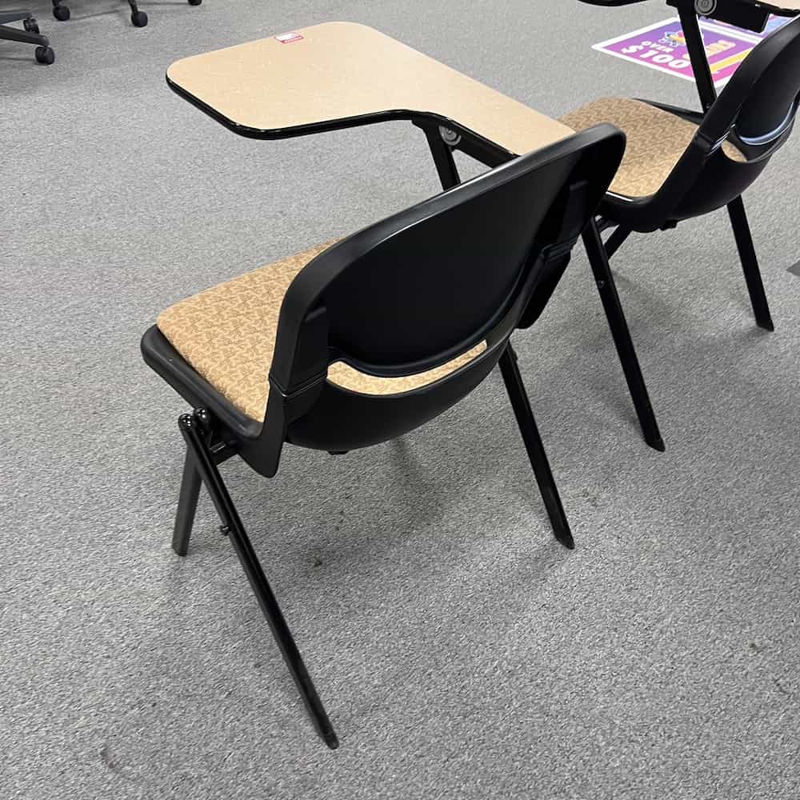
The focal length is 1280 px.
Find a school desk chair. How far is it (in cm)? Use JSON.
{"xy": [377, 337], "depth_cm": 132.4}
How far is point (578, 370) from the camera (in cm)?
216.6
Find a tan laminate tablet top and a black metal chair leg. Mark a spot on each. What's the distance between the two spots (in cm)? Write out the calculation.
Tan laminate tablet top: at (353, 86), depth ≈ 172.0 cm
Black metal chair leg: at (255, 572), depth ≈ 156.0 cm
Gap across the image ≈ 64.3 cm
Depth gap = 172.0 − 156.0 = 16.0 cm
Distance = √(gap across the image² + depth gap²) = √(64.3² + 16.0²) = 66.3 cm
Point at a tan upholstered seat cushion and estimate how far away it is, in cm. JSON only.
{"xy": [251, 333], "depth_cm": 160.3}
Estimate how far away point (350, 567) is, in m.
1.815
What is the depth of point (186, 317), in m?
1.602
